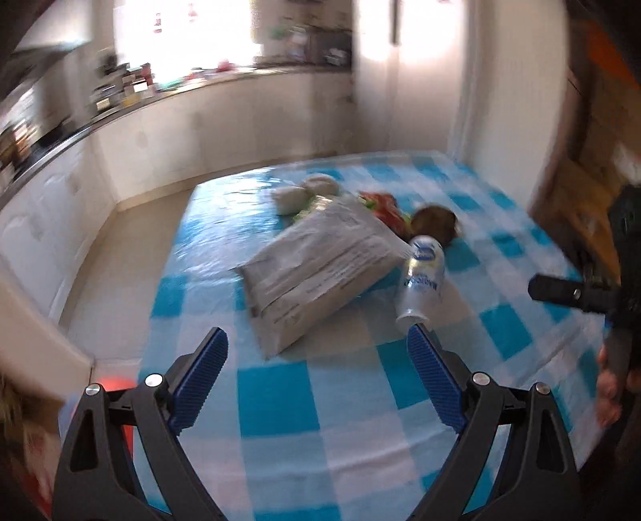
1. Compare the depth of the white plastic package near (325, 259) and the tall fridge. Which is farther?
tall fridge
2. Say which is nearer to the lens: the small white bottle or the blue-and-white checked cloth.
blue-and-white checked cloth
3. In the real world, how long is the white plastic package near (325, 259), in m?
0.142
